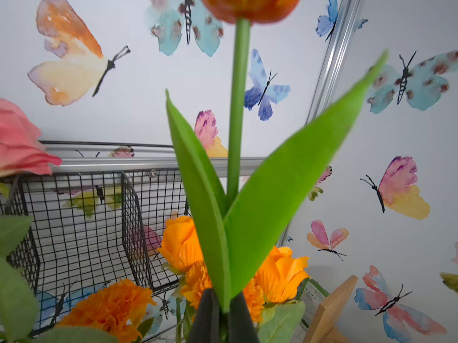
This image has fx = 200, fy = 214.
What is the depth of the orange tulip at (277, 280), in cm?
18.4
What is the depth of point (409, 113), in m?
0.414
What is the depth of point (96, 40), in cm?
25.6
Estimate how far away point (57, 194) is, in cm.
28.8
